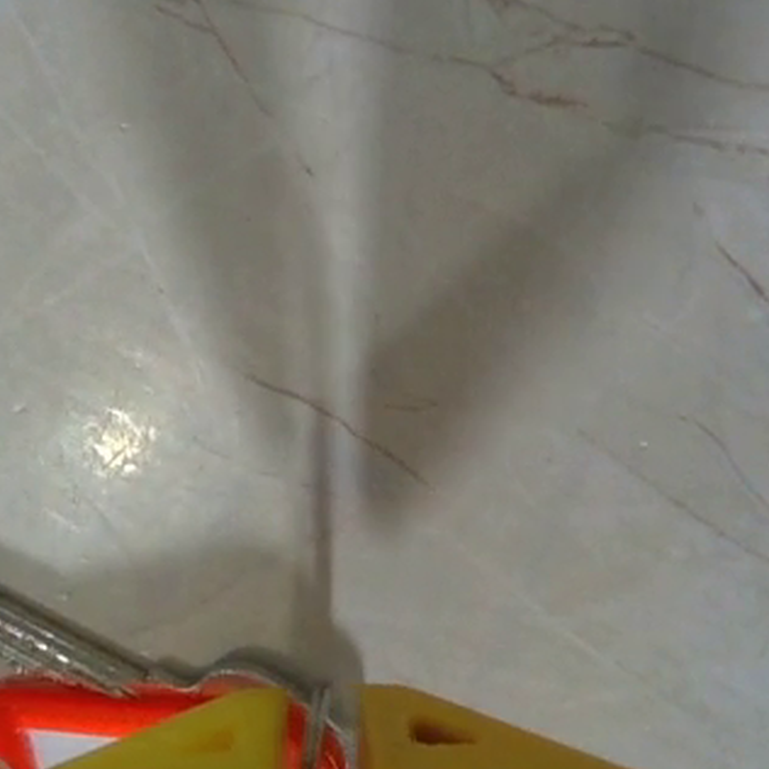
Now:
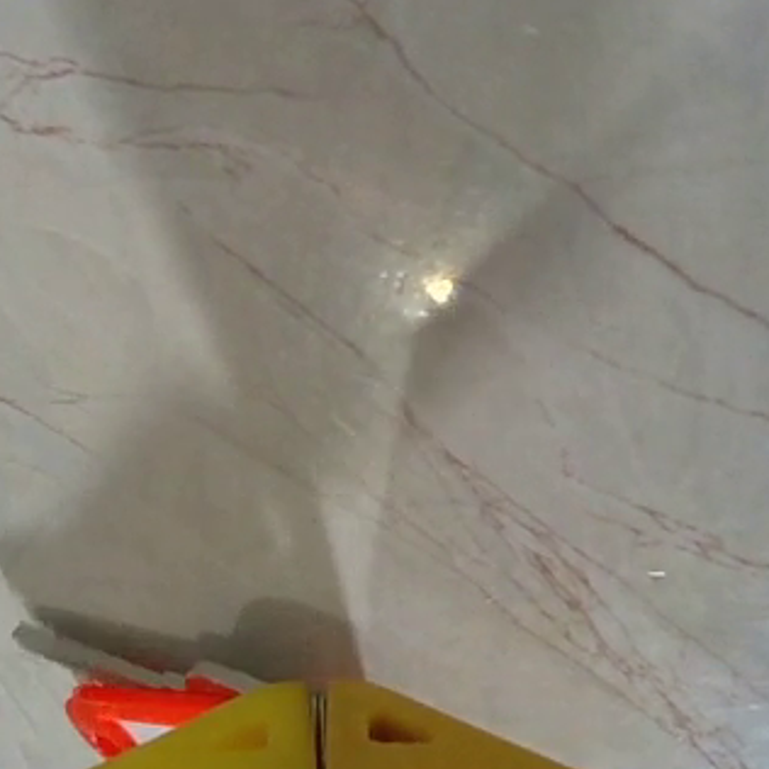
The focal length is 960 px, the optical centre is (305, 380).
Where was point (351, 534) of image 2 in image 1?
[739, 578]
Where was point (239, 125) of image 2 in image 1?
out of view
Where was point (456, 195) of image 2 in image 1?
out of view
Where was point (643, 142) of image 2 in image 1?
out of view
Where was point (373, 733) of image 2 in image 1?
on the gripper
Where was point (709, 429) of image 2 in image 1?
out of view
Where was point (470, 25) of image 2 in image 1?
out of view
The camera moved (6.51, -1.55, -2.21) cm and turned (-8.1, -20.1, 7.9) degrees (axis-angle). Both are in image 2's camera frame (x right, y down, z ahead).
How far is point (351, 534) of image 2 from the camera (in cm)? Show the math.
In image 1: (739, 578)
Lens distortion: small
Without the rotation = (739, 578) rotated by (8.1, 20.1, -7.9) degrees = (1254, 369)
Shift in x = 1254 - 351 = 903 px
Pixels from centre = 1254 - 305 = 949 px
Depth = (focal length · move right - pixels from centre · move ahead) / shift = (960 · 6.51 - 949 · (-2.21)) / 903 = (6249.6 - (-2097.29)) / 903 = 8346.89 / 903 = 9.2 cm
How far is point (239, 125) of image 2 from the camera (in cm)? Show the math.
In image 1: out of view, so can't triangulate
Depth by eye ≈ 7.6 cm
